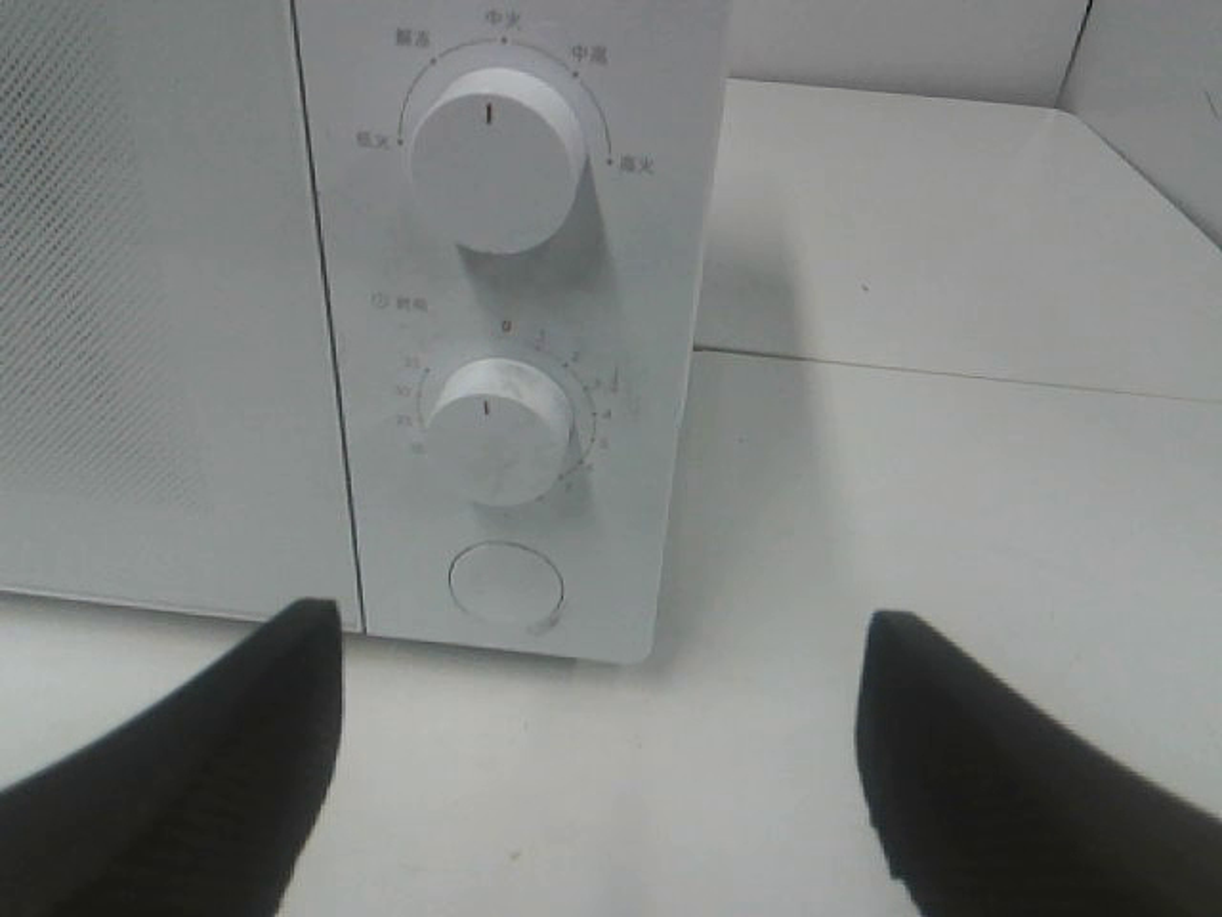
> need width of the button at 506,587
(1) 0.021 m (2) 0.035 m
(2)
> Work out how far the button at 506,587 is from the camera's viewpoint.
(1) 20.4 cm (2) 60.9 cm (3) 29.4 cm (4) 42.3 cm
(3)
